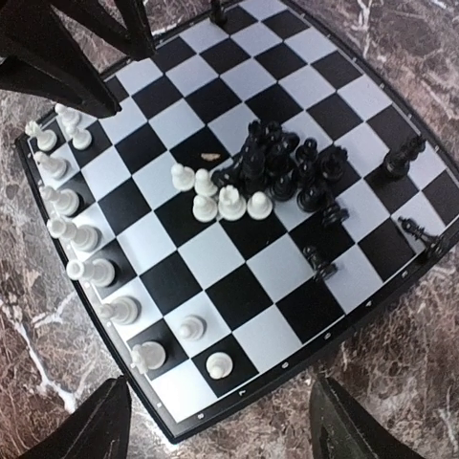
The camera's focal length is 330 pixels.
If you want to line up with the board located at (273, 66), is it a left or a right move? right
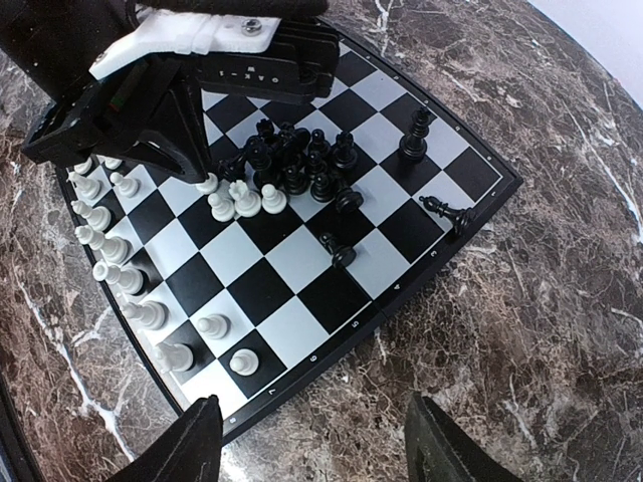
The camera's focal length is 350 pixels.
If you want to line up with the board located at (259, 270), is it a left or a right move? left
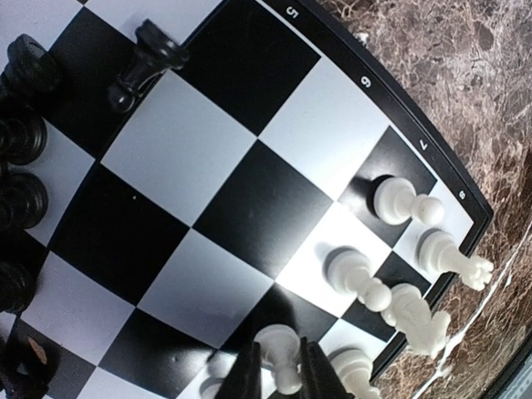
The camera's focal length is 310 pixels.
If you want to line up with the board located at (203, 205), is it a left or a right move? left
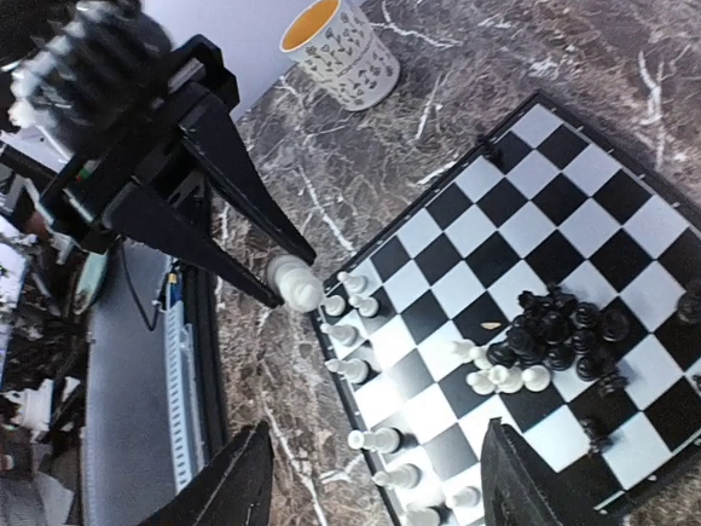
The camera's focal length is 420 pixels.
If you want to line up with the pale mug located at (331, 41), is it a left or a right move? left
